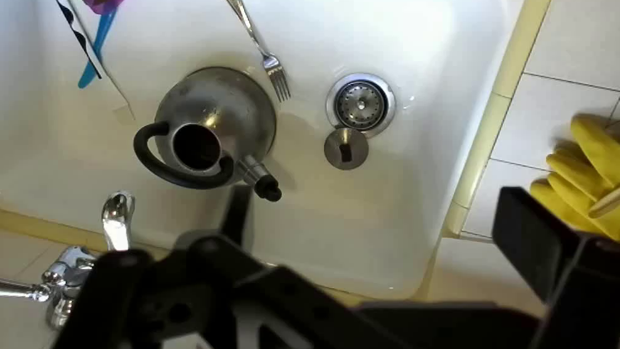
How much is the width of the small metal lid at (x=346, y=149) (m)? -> 0.073 m
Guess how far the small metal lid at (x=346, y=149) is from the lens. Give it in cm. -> 73.9 cm
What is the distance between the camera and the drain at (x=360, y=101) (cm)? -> 73.7 cm
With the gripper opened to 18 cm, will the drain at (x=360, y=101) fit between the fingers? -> Yep
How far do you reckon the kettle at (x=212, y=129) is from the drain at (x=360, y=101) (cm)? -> 24.5 cm
